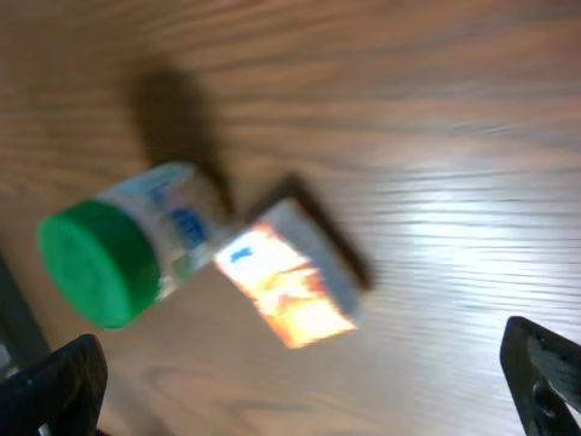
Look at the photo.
**Question:** Tell me the distance from the camera to the jar. Answer in a sentence.
**Answer:** The camera sees the jar at a depth of 18.4 centimeters.

**Question:** What size is the jar along its longest edge? Tell me briefly.
**Answer:** In real life, the jar is about 10.1 centimeters long.

**Question:** How wide is the jar, for grasping purposes? Tell me briefly.
**Answer:** For the jar, the width is 6.3 centimeters.

